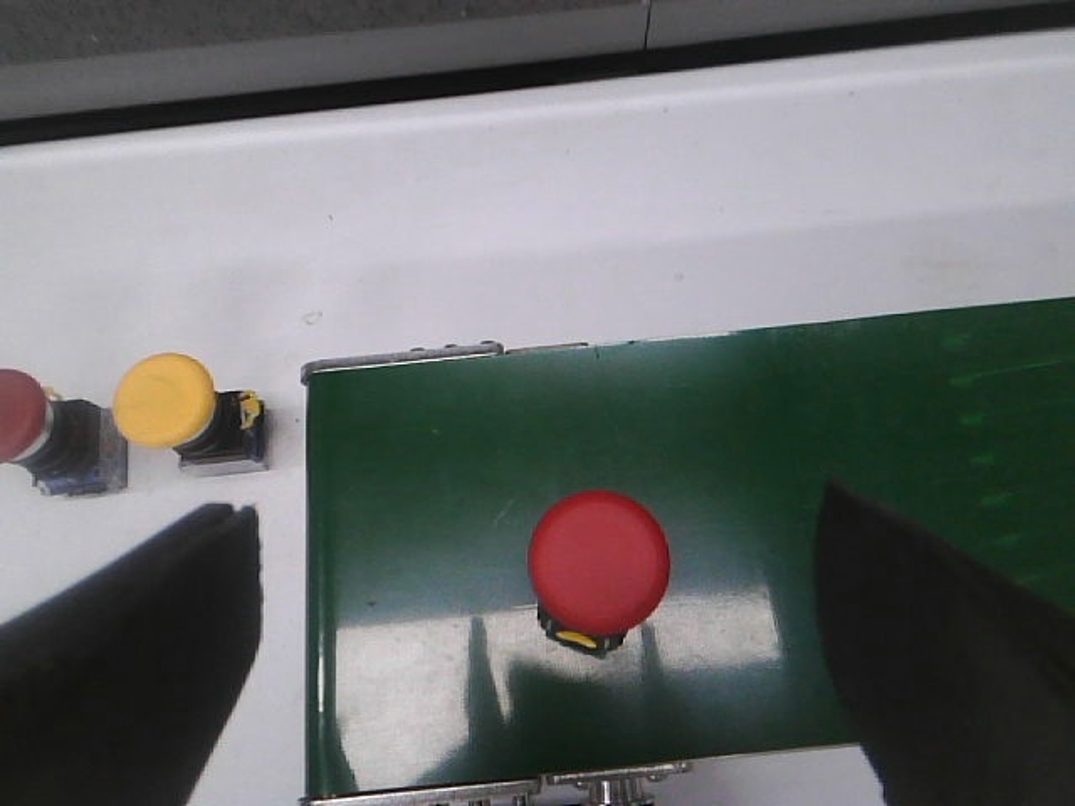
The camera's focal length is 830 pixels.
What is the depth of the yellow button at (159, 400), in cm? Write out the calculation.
Actual span ≈ 3.6 cm
Edges: (115, 411), (213, 389)
Apparent span = √((213 - 115)² + (411 - 389)²) = 100 px
Distance from the camera = focal length · actual span / apparent span = 830 · 3.6 / 100 = 29.9 cm
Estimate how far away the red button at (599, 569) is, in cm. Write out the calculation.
Actual span ≈ 3.8 cm
Edges: (599, 491), (599, 635)
Apparent span = 635 - 491 = 144 px
Distance from the camera = focal length · actual span / apparent span = 830 · 3.8 / 144 = 21.9 cm
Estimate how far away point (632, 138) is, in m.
0.428
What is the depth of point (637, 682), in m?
0.279
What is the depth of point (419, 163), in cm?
42.8
